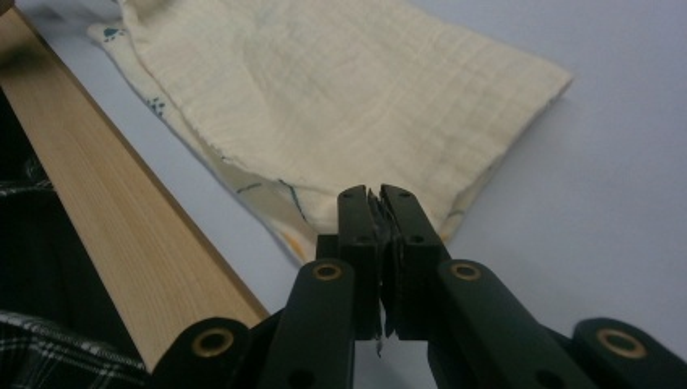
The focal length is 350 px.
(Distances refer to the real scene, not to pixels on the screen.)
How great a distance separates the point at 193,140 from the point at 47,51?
220 mm

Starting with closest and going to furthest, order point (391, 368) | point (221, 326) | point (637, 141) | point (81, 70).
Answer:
1. point (221, 326)
2. point (391, 368)
3. point (637, 141)
4. point (81, 70)

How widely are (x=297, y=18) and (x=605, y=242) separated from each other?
0.191 metres

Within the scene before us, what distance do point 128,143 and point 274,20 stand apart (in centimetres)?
11.8

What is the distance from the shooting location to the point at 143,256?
0.173m

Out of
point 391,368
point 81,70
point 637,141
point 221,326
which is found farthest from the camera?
point 81,70

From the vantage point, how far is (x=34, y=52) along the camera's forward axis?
295 millimetres

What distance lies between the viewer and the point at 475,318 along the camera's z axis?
0.191 feet

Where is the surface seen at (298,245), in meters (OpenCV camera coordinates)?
(-0.017, 0.019, 0.133)

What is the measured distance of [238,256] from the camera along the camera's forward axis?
158mm

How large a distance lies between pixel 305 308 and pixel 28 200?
30.4 cm

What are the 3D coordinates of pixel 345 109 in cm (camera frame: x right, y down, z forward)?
(0.1, -4.0, 16.8)

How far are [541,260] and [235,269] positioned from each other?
0.128m

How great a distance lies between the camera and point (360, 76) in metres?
0.176

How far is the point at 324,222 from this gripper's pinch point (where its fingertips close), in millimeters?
19

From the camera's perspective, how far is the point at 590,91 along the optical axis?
0.546 feet

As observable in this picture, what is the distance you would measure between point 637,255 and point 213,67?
0.225 m

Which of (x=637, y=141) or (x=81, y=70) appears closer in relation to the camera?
(x=637, y=141)

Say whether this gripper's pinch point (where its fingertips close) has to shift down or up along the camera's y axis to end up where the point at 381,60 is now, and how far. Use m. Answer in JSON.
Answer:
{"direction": "up", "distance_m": 0.074}

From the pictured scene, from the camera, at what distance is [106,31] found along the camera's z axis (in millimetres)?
262

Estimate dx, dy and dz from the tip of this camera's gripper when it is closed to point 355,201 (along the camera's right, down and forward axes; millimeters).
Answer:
(-5, -4, -18)

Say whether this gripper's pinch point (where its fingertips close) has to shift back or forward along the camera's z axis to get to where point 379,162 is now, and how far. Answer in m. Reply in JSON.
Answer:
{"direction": "forward", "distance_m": 0.036}

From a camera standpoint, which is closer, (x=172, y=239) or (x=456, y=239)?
(x=456, y=239)

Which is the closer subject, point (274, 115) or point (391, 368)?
point (391, 368)

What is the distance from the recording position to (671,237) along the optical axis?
0.430 ft

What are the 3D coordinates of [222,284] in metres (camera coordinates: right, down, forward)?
(-0.053, 0.040, 0.156)

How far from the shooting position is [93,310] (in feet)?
0.763
